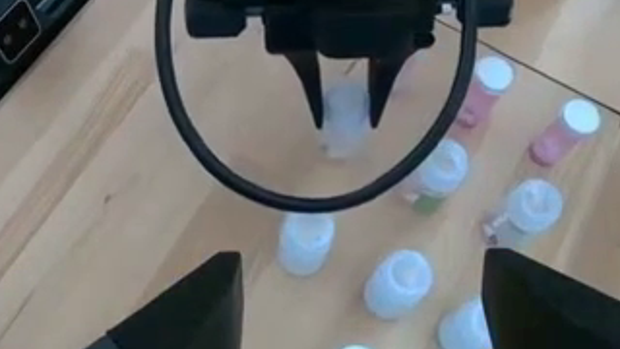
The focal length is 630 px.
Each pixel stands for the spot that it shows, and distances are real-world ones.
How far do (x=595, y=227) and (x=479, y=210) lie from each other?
0.403 feet

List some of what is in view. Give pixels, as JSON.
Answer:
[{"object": "black cable", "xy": [186, 128]}]

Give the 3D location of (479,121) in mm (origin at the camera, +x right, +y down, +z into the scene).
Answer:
(132, -41, 495)

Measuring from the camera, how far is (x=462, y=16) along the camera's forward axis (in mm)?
341

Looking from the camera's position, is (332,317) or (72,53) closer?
(332,317)

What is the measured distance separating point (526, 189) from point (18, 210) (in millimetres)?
368

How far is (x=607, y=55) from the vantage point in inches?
23.39

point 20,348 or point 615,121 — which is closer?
point 20,348

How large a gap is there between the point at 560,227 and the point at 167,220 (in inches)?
11.69

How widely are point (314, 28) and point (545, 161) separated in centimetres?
25.3

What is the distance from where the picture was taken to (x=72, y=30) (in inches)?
21.53

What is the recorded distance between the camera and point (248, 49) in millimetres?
556

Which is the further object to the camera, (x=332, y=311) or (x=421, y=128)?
(x=421, y=128)

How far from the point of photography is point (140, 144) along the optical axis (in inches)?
20.06

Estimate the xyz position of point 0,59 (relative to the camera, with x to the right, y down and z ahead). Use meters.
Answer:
(-0.246, -0.092, 0.502)

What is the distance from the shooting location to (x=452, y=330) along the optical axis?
40.4 cm

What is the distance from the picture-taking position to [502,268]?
10.4 cm

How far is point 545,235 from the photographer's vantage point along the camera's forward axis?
1.529 feet
